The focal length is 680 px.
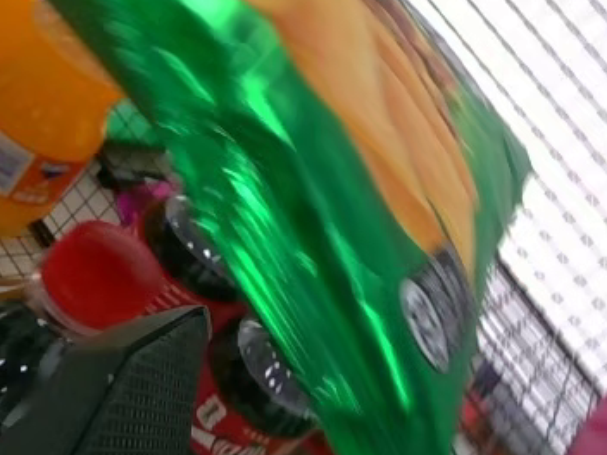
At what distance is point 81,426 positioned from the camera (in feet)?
0.220

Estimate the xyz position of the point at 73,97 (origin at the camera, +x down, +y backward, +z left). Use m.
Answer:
(-0.059, -0.333, 0.105)

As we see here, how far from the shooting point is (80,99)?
1.098ft

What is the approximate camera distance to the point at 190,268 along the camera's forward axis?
282 mm

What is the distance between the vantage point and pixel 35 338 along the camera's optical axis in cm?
19.6

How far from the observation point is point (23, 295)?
20.1 centimetres

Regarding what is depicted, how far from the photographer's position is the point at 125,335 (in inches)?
3.44

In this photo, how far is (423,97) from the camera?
0.500ft

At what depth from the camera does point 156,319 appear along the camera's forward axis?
97 mm

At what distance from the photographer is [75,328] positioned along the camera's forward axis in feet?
0.646
